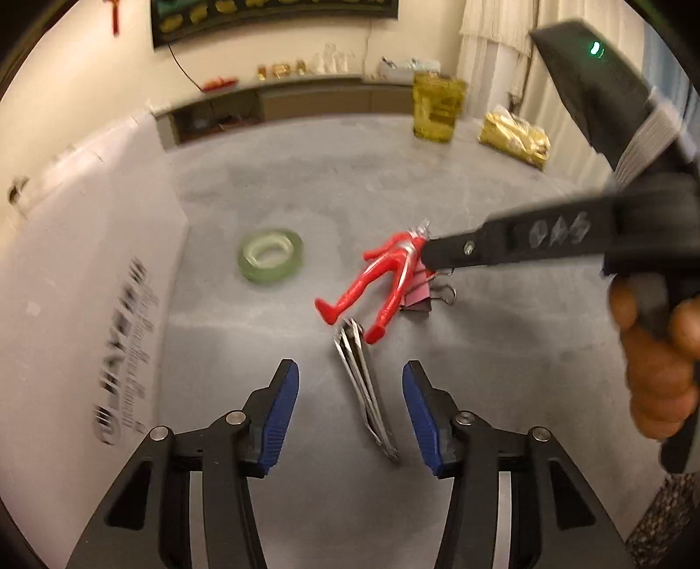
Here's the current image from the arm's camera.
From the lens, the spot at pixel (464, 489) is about 0.049 m away.
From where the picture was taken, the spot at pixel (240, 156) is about 0.307 m away.
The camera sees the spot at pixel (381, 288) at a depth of 0.171 m.
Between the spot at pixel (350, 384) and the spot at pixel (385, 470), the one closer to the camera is the spot at pixel (385, 470).
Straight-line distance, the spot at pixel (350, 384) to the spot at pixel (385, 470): 0.047 m.
